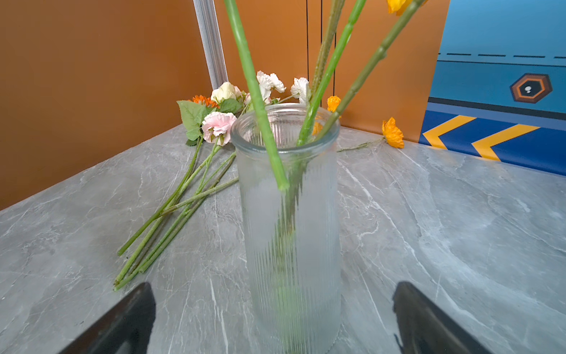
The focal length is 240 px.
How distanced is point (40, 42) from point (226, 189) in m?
0.474

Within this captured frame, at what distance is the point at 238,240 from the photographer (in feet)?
1.125

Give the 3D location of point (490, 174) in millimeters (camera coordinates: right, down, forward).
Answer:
(335, -5, 407)

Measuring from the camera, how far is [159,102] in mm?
672

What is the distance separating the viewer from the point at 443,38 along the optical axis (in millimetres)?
419

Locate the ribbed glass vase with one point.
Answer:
(292,245)

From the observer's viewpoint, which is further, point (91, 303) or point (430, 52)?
point (430, 52)

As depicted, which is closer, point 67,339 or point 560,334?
point 560,334

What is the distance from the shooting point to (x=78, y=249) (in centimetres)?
35.2

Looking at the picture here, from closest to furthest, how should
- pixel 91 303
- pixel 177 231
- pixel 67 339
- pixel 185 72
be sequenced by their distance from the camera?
pixel 67 339 < pixel 91 303 < pixel 177 231 < pixel 185 72

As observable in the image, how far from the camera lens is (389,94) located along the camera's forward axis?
519 millimetres

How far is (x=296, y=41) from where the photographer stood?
584 millimetres

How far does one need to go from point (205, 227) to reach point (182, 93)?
51.2 centimetres

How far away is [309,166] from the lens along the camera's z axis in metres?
0.132

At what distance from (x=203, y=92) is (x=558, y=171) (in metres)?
0.849

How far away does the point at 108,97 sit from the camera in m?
0.568

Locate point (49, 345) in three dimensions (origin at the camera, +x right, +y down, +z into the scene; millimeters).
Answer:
(-243, 163, 257)

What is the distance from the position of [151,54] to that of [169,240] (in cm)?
51.2
